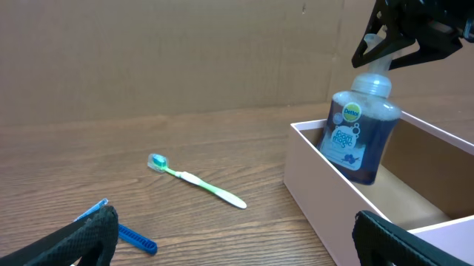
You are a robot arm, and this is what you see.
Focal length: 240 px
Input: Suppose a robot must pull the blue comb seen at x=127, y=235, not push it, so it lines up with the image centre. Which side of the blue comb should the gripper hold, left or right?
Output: right
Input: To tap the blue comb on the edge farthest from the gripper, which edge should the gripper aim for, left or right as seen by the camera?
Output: left
